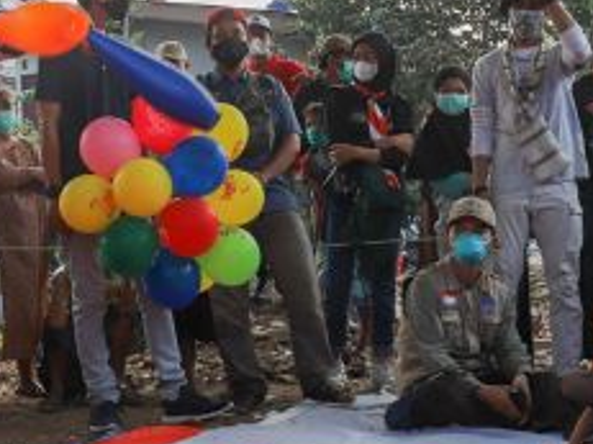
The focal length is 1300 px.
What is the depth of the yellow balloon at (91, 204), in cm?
491.8
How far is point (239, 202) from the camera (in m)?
5.365
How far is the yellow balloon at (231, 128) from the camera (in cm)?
542.2
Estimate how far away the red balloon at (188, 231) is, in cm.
496.1
